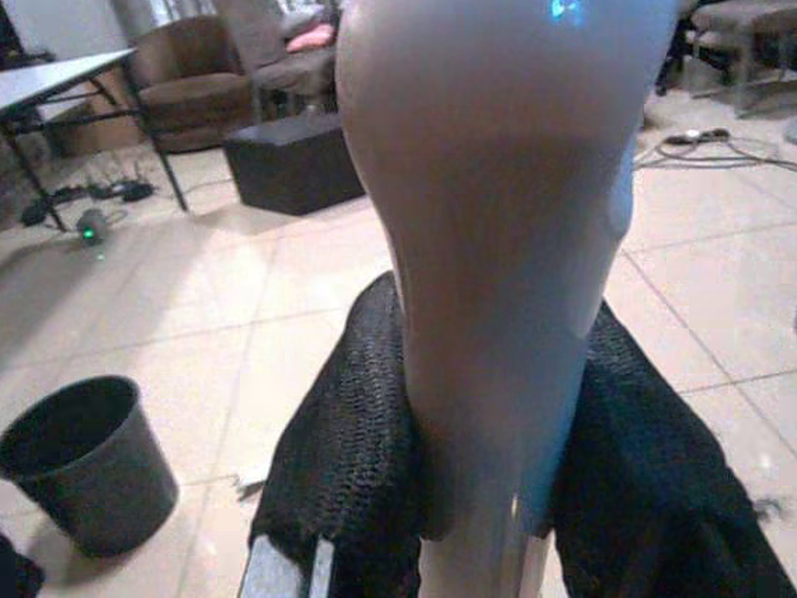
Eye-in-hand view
The bin seen at <84, 463> length? Answer in a sentence.
Answer:
I'd guess 30.5 cm.
